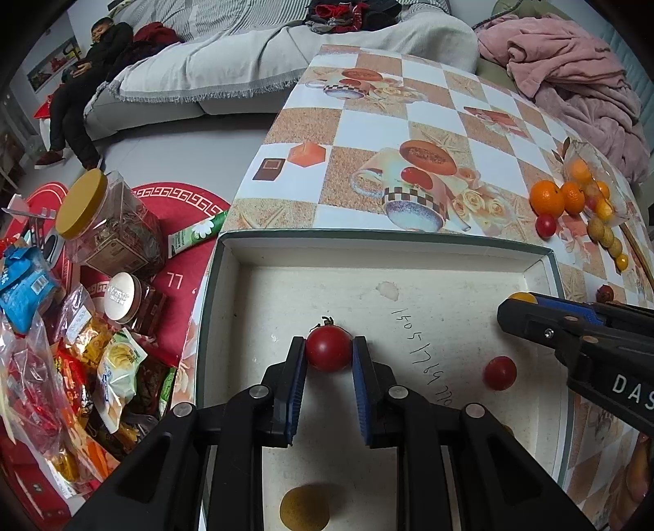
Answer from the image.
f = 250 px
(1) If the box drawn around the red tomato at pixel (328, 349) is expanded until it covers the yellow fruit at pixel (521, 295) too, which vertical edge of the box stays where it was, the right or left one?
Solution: left
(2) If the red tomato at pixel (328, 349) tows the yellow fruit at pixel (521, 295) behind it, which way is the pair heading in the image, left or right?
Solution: left
